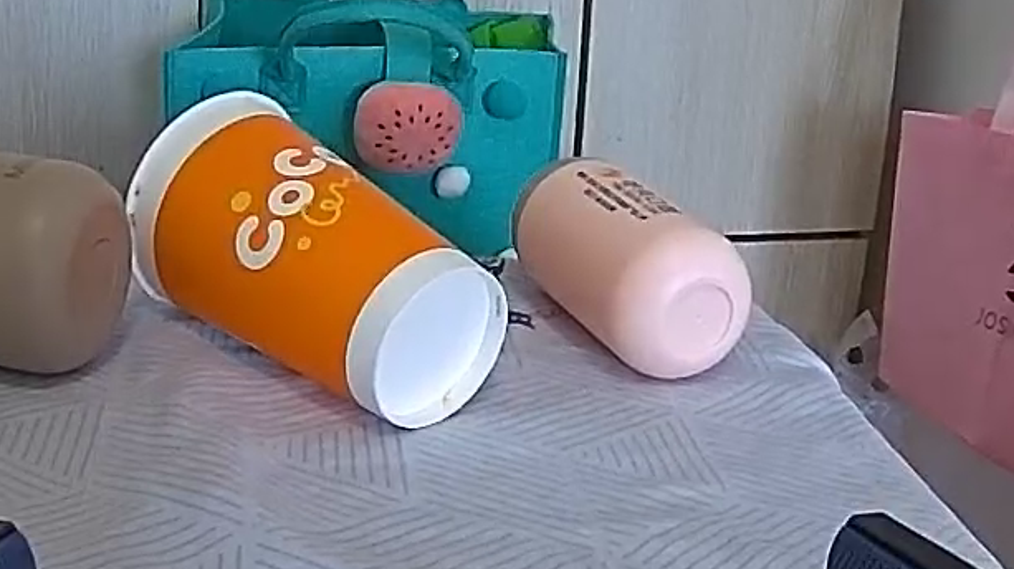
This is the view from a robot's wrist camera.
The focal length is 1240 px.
Prompt: One person says the pink bottle seen at [655, 282] is left of the orange paper cup seen at [250, 222] in the camera view; another says right. Which word did the mistaken person use: right or left?
Response: left

Prompt: If the camera were centred on the pink bottle seen at [655, 282] and should pan to centre the orange paper cup seen at [250, 222], which pan direction would be an error, left or right?
Response: right

